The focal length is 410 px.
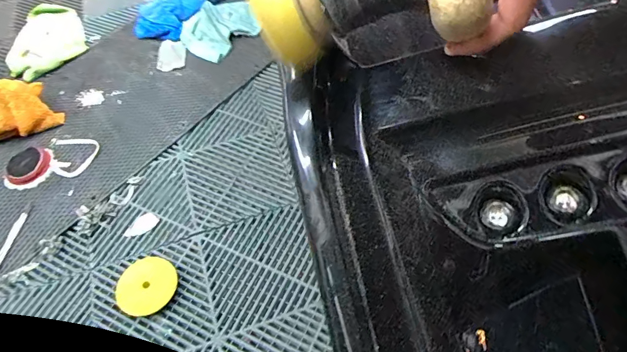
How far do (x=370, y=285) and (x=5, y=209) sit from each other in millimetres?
824

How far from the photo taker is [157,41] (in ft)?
3.440

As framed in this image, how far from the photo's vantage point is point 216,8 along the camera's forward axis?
1.068m

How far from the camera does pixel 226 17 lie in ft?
3.462

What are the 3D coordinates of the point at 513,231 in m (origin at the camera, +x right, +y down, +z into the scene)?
(0.147, 0.041, 0.302)

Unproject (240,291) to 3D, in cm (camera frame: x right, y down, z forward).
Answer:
(-12.5, 19.9, 70.4)

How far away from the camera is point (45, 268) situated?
0.746m

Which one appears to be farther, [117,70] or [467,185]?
[117,70]

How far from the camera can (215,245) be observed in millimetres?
755

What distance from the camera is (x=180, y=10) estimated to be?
107.6cm

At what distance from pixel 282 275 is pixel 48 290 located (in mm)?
419

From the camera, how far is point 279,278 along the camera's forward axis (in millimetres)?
711

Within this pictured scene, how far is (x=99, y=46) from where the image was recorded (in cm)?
106.6

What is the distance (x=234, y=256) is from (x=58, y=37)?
0.809 metres

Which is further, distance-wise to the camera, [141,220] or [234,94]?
[234,94]

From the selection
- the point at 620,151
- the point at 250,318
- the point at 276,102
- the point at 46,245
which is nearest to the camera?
the point at 620,151

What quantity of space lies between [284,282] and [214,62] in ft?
1.922

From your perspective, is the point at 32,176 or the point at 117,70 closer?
the point at 32,176

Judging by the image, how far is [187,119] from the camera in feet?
2.996

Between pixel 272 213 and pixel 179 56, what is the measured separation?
0.505 metres

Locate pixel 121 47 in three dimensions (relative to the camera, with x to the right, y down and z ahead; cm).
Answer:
(-49.5, -33.2, 105.7)

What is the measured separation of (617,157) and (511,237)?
93mm

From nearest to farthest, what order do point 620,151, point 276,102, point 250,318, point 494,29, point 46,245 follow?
point 494,29 → point 620,151 → point 250,318 → point 46,245 → point 276,102
